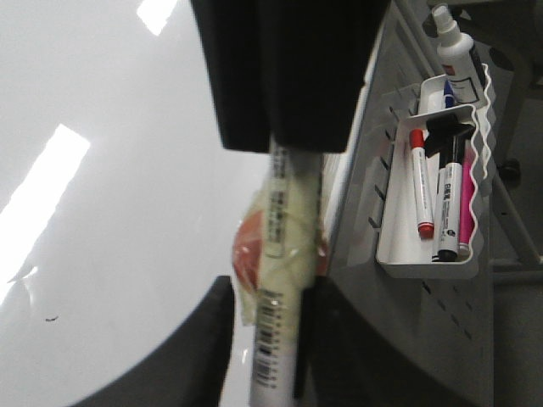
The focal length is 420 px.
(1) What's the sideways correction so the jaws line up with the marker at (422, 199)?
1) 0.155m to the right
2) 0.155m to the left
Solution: 1)
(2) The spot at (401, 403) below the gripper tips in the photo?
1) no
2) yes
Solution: 2)
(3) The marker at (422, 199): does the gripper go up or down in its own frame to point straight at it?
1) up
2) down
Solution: 2)
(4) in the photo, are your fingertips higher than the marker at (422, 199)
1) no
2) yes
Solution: 1)
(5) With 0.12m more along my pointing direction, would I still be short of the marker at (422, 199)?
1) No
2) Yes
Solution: 2)
